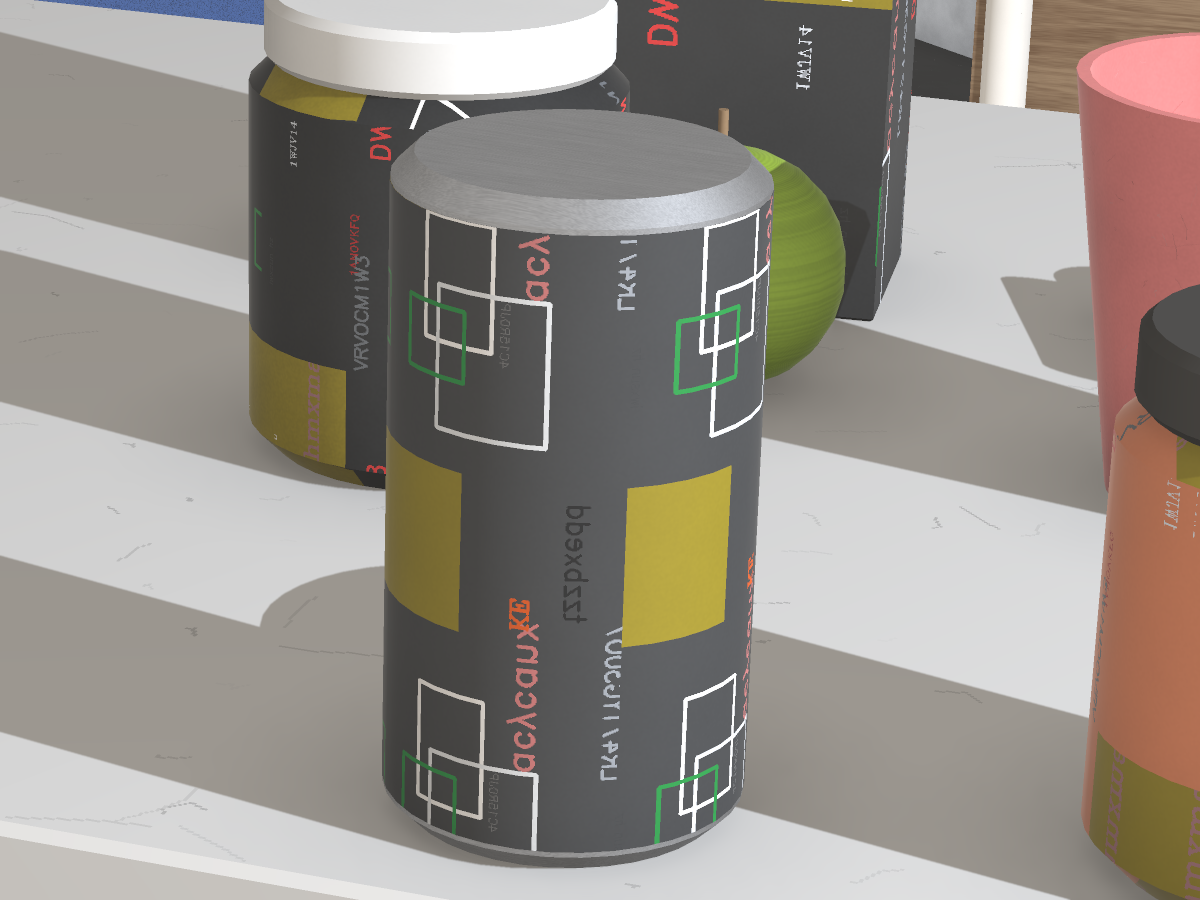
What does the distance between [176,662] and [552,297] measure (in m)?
0.156

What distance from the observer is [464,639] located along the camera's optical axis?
0.627 metres

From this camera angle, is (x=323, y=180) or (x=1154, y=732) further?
(x=323, y=180)

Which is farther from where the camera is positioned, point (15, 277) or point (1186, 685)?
point (15, 277)

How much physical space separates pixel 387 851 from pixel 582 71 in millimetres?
216

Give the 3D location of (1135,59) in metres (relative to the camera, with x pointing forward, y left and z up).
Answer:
(0.827, -0.121, 0.089)

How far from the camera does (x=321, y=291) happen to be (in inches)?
31.40

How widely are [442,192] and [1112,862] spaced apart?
0.171m

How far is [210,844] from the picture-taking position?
0.645 metres

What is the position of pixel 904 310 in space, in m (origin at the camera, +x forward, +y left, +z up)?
(0.949, -0.079, 0.036)

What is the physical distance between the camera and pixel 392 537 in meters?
0.639

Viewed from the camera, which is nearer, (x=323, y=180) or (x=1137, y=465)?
(x=1137, y=465)

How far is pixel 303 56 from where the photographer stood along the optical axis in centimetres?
78.9

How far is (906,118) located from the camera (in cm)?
97.2

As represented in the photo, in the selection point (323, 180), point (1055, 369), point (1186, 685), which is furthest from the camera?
point (1055, 369)

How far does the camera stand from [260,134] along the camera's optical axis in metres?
0.804

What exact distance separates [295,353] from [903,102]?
0.223 meters

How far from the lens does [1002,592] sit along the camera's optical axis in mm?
768

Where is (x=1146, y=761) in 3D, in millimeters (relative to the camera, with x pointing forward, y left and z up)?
(624, -93, -53)

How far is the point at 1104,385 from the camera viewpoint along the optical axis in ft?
2.671

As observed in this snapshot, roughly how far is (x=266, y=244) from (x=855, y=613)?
0.523 ft

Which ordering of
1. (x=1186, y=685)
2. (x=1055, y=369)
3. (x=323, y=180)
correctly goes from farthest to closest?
(x=1055, y=369), (x=323, y=180), (x=1186, y=685)

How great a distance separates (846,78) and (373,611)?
23.9cm
